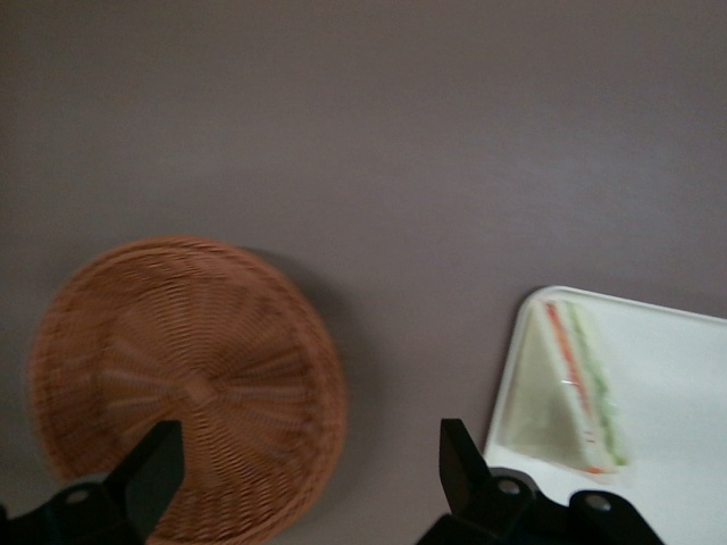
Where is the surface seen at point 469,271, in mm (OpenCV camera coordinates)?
(96, -6, 408)

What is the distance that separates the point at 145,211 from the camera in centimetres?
42.8

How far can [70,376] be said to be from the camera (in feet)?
1.378

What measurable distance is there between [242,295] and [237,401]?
10.4cm

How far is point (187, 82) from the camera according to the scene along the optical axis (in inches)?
16.23

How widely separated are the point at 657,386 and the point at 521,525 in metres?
0.389

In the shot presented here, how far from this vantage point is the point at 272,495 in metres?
0.409

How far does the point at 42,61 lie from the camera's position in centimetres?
42.2

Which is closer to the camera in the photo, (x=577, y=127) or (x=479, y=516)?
(x=479, y=516)

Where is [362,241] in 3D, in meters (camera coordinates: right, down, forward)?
(-0.003, -0.035, 0.413)

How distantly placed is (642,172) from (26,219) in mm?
588

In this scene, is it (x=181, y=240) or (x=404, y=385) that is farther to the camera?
(x=404, y=385)

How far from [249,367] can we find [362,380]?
4.32 inches

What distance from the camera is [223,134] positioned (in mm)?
414

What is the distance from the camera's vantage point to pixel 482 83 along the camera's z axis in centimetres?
39.0

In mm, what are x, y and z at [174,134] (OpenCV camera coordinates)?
(-183, -137, 418)

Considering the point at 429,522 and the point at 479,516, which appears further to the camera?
the point at 429,522

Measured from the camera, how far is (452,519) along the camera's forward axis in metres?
0.087

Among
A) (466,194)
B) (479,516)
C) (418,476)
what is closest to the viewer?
(479,516)

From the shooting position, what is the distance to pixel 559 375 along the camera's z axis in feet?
1.335

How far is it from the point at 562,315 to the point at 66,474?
0.483 m

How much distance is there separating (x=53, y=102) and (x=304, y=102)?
24.8cm

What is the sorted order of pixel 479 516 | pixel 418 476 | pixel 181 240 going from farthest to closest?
1. pixel 418 476
2. pixel 181 240
3. pixel 479 516
